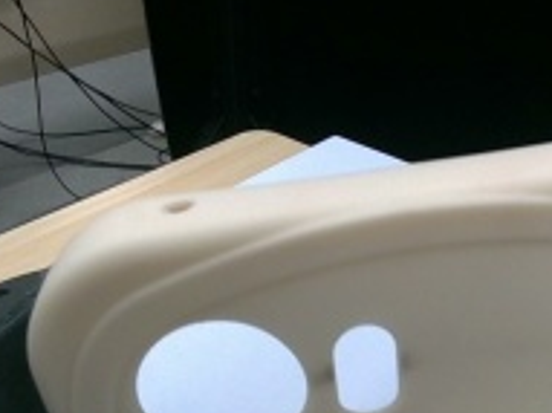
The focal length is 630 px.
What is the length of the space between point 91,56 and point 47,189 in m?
0.384

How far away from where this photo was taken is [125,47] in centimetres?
180.3

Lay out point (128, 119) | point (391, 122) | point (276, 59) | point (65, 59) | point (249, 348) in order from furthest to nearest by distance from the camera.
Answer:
point (128, 119)
point (65, 59)
point (276, 59)
point (391, 122)
point (249, 348)

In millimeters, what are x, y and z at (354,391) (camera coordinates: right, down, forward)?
(38, 90, 299)

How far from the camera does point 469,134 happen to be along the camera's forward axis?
1077 mm

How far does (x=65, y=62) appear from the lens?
1.697 m

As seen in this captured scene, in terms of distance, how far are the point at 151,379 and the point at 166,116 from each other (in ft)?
3.797

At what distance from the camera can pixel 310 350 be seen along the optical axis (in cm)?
6.3

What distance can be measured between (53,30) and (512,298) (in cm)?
174.4

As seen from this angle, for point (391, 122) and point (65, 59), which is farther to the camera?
point (65, 59)

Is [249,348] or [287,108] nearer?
[249,348]

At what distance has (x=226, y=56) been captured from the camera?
4.492 feet

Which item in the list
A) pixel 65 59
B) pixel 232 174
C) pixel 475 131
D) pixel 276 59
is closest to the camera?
pixel 232 174

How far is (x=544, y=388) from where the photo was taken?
66 millimetres

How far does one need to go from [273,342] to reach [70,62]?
60.49 inches

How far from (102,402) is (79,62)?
1.776 metres

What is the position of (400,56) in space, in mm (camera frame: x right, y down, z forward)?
(227, -271, 1137)

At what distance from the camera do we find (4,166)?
6.297 ft

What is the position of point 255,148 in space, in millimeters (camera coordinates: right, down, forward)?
(-17, -52, 576)

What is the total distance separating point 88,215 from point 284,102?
0.974m

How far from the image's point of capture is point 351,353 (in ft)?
1.060

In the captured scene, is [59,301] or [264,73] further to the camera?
[264,73]

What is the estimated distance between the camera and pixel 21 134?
6.762ft
